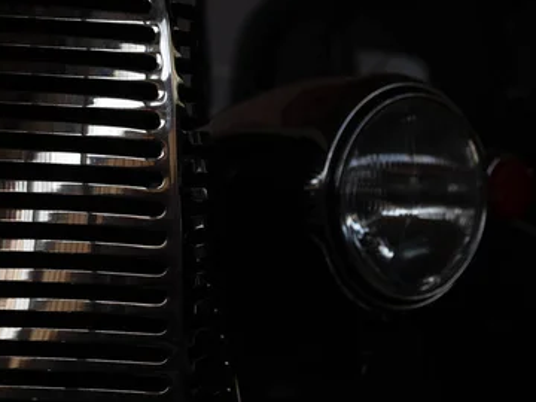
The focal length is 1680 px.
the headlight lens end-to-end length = 0.2 meters
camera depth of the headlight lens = 1.5 meters
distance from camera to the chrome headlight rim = 1.5 meters
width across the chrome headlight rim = 0.2 meters
